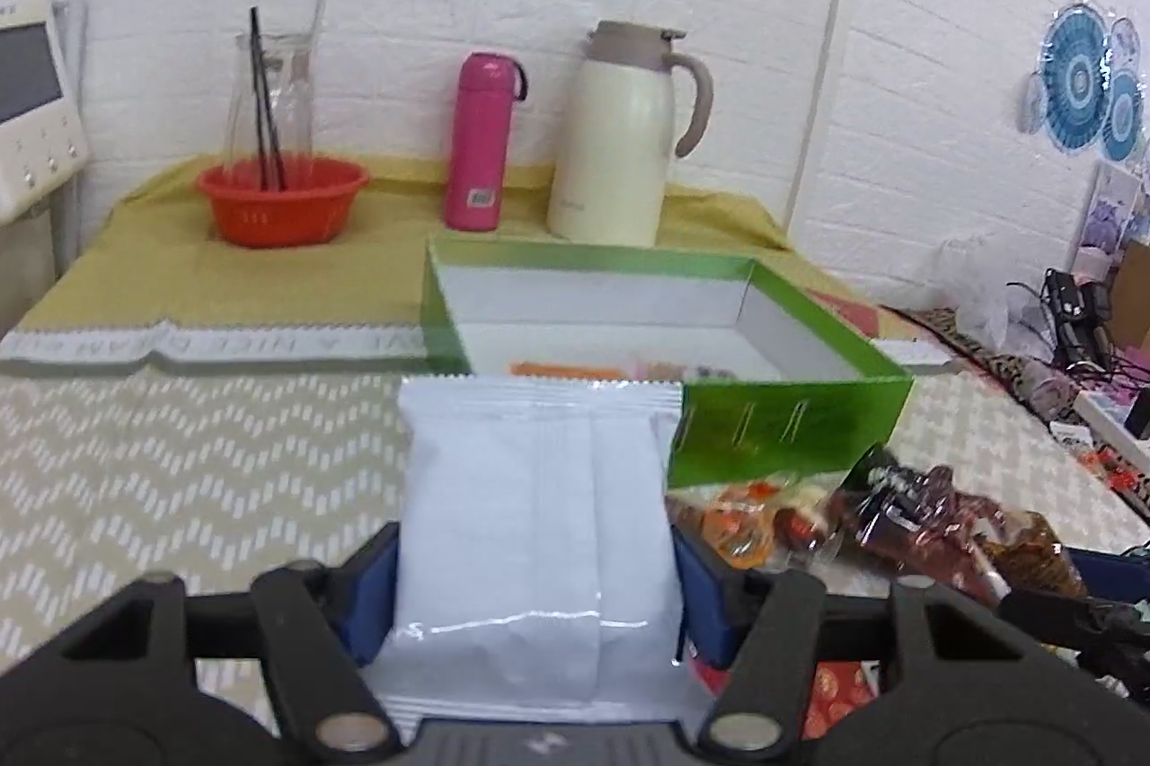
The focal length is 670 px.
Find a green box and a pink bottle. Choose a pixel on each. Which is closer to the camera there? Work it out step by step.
Green box: pixel (812, 395), depth ~ 35.6 cm
Pink bottle: pixel (493, 79), depth ~ 66.7 cm
Depths: 35.6 < 66.7
Answer: green box
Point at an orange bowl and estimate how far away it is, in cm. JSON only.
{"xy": [253, 216], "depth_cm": 57.1}
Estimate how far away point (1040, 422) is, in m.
0.723
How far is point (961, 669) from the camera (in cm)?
6.3
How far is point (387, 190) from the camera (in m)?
0.752
